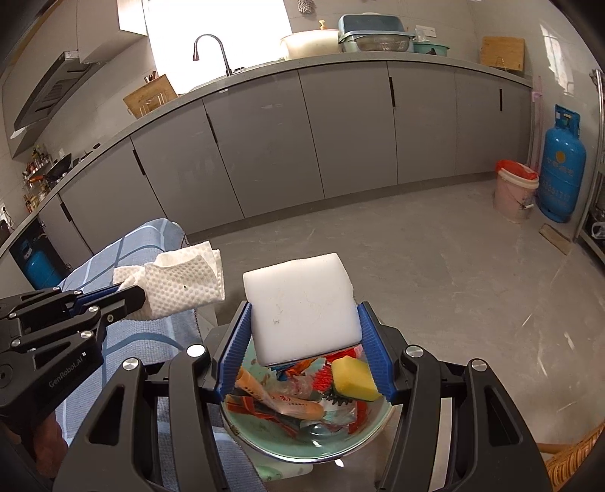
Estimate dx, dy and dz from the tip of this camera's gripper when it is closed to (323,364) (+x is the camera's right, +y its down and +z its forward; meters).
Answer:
(0.033, 0.154, 0.220)

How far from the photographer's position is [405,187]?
115.9cm

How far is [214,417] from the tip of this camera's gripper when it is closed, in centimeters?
18.7

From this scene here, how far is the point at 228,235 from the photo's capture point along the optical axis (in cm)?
124.2

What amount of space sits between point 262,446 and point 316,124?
1064 millimetres

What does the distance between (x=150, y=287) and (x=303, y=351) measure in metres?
0.120

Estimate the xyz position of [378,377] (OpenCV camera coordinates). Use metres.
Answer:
(0.029, 0.049, 0.075)

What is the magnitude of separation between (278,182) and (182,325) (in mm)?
925

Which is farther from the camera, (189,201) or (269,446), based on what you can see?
(189,201)

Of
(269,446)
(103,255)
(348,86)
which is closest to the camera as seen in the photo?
(269,446)

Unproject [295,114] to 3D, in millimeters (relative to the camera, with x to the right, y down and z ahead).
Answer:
(-34, -575, 887)

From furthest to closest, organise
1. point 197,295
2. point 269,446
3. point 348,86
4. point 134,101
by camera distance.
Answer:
point 134,101 → point 348,86 → point 269,446 → point 197,295

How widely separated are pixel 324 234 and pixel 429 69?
3.274 ft

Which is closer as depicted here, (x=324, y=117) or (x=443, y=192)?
(x=324, y=117)

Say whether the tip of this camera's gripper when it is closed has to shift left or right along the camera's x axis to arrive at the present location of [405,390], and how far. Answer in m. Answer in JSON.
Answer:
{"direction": "right", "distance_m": 0.031}

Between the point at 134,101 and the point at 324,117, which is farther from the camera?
the point at 134,101

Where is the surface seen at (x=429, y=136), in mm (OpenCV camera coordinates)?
(648, -574, 971)

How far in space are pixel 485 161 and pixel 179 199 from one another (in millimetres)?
1802

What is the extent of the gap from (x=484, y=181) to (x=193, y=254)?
5.471ft

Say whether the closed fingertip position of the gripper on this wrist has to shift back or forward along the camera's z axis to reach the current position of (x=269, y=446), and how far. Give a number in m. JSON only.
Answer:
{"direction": "forward", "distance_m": 0.061}

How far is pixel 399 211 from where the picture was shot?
1.085 metres

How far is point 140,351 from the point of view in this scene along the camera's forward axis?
17.4cm

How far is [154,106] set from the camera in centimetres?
106.2

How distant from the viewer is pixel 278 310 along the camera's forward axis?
0.116 meters

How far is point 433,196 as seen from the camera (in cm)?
112.2

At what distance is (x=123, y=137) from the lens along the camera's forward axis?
79.6 cm

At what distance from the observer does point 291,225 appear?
3.877 feet
